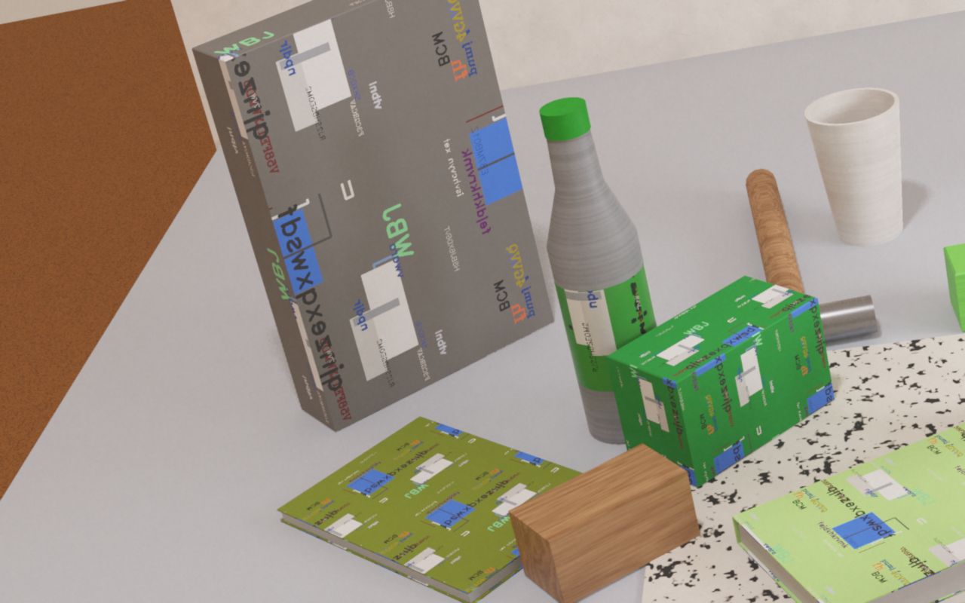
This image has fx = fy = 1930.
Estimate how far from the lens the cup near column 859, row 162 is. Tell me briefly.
Close to 1.43 m.
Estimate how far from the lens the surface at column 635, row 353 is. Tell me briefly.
Close to 1.23 m.
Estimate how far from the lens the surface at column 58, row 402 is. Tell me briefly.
Close to 3.38 m.
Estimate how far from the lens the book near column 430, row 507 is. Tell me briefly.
Close to 1.25 m.
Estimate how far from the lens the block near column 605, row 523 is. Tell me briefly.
Close to 1.13 m.
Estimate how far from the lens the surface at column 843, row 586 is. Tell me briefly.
Close to 1.06 m.
